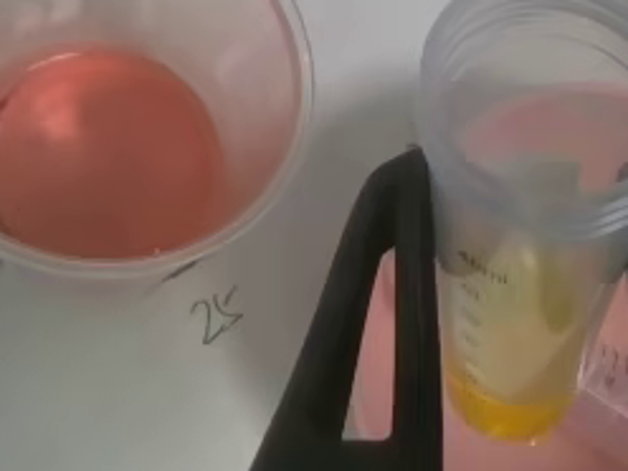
<question>As seen in the photo, which lies farther from the camera: pixel <474, 345> or pixel <446, 77>? Tell me briefly.</question>
<answer>Pixel <474, 345>, I'd say.</answer>
<question>From the viewpoint of this shot, is pixel <457, 56> under 20 cm away?</question>
<answer>yes</answer>
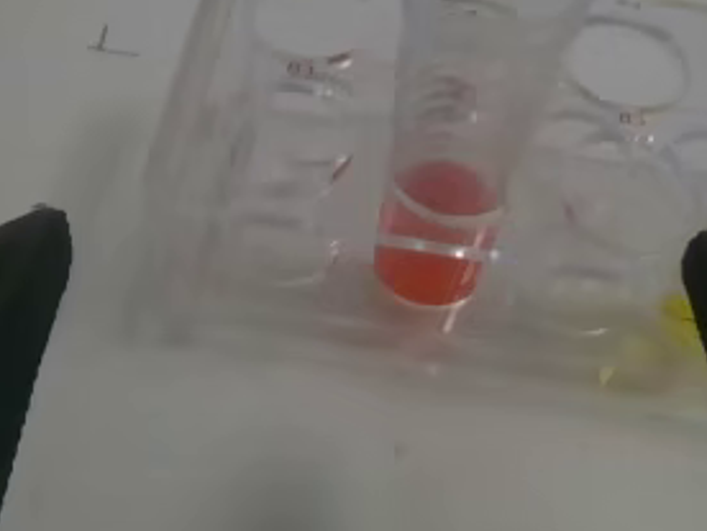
<question>From the viewpoint of this shot, is the rack at pixel <262, 198> under 32 cm away?</question>
<answer>yes</answer>
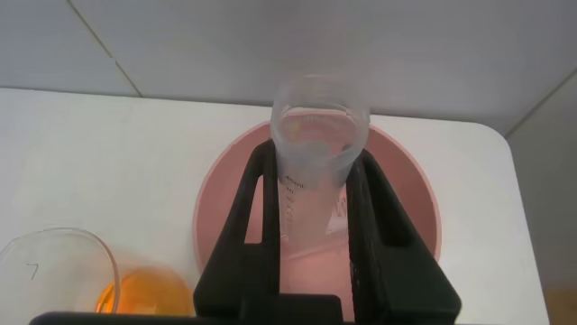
<question>From the viewpoint of this shot, is the pink bowl at pixel <225, 184> under 10 cm away?</question>
<answer>no</answer>
